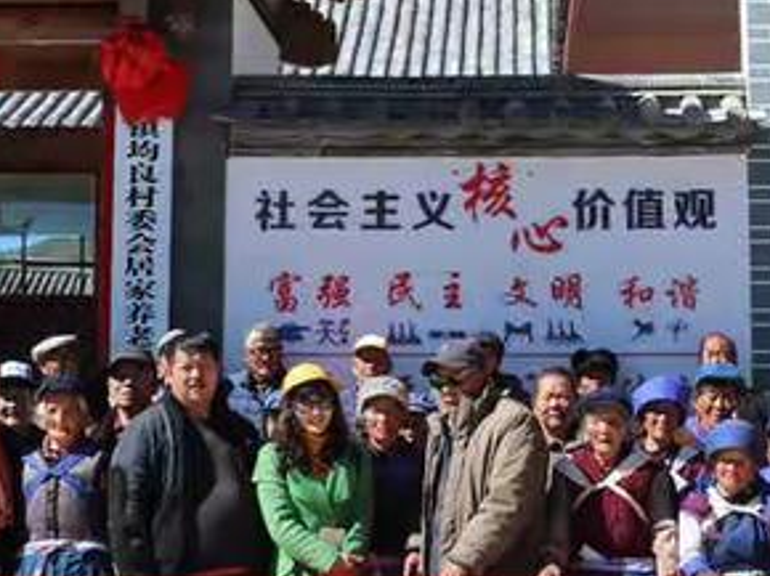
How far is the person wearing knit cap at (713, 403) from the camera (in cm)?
680.9
